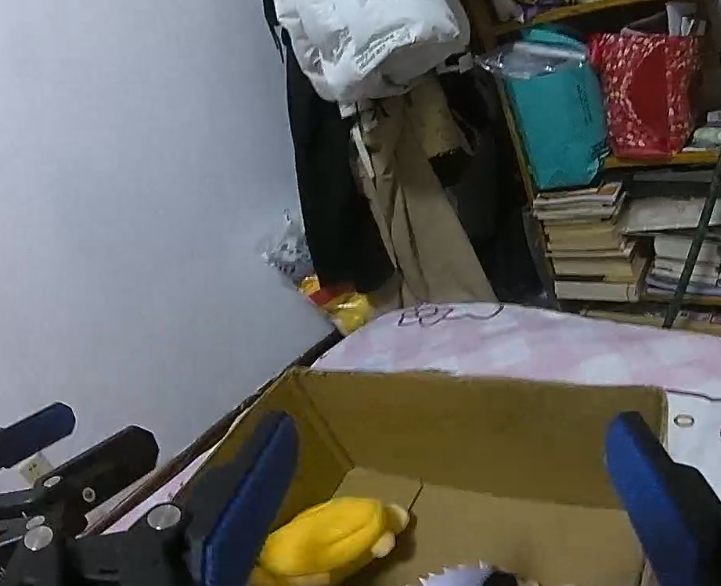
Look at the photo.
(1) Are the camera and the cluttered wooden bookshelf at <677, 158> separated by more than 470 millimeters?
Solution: yep
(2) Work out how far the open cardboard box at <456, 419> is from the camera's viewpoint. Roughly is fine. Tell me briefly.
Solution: Estimated at 270 millimeters.
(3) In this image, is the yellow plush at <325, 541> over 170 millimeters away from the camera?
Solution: yep
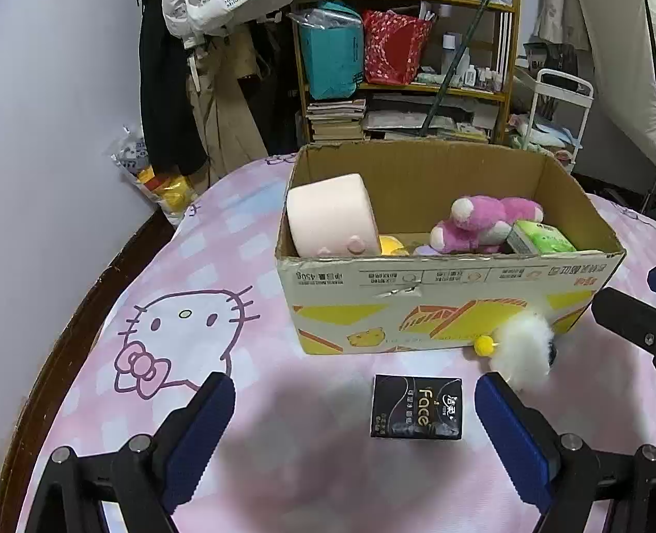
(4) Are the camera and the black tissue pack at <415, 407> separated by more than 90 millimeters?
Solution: yep
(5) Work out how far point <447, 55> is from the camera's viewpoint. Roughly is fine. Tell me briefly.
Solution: Estimated at 829 millimeters.
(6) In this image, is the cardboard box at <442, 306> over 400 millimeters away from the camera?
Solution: nope
